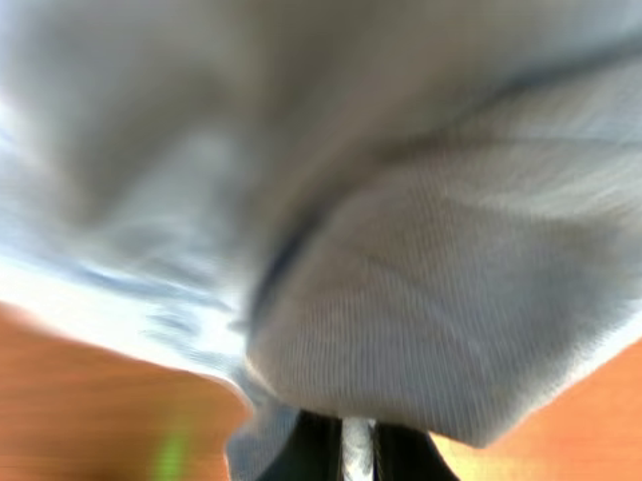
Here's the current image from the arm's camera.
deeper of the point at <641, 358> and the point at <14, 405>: the point at <14, 405>
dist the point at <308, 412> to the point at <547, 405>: 11.2 cm
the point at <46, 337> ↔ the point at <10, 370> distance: 2.7 cm
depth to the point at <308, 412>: 7.4 cm
